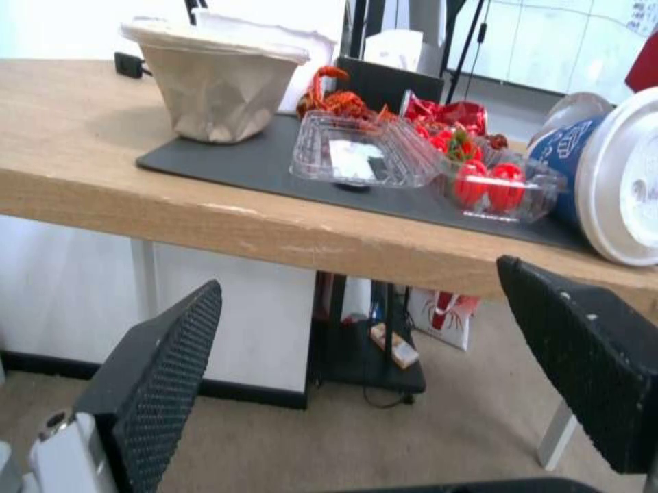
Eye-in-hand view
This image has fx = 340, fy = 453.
Q1. Is pixel <430, 439> in excess of 500 millimetres from the lens? (yes/no)
A1. Yes.

Q2. Given pixel <139, 194> and pixel <489, 430>, return the one closer to the camera.
A2. pixel <139, 194>

Q3. Estimate the distance from the camera to pixel <588, 421>. I need it in millimeters. Just the number.
A3. 77

Q4. Compare the depth of pixel <632, 355> and pixel <51, 167>. Which is farther?
A4. pixel <51, 167>

